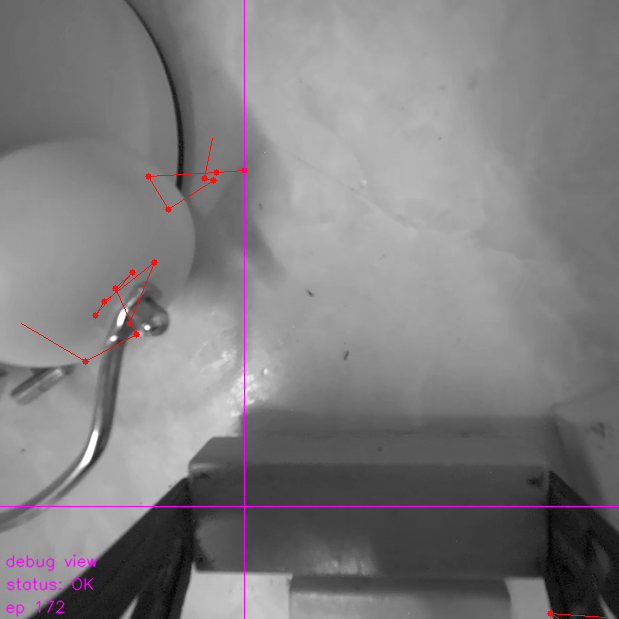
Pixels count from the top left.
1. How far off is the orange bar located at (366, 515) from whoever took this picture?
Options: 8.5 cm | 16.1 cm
8.5 cm
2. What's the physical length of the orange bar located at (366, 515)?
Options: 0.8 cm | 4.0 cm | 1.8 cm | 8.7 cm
8.7 cm
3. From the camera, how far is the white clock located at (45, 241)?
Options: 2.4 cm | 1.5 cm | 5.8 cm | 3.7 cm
5.8 cm
